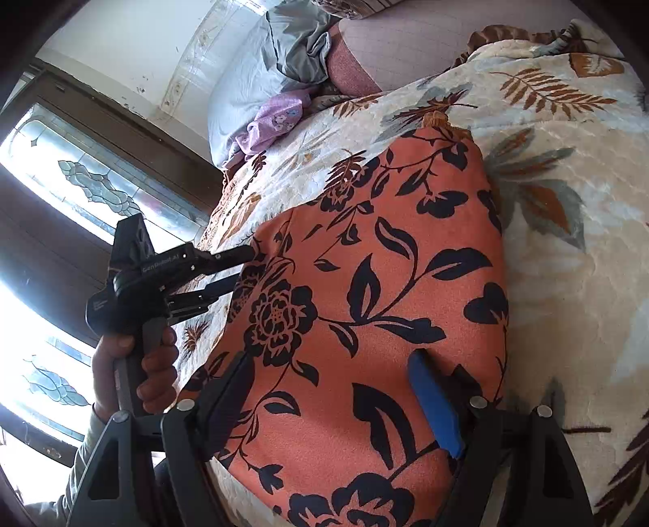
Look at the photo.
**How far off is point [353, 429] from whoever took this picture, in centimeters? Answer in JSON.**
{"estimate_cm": 9.9}

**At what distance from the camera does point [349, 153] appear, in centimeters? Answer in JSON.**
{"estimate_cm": 32.0}

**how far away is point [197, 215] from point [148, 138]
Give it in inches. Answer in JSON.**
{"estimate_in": 19.1}

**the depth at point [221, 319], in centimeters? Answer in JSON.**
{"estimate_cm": 33.5}

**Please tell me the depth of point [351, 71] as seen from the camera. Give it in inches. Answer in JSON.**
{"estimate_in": 14.8}

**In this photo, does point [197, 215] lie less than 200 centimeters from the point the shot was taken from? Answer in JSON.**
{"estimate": true}

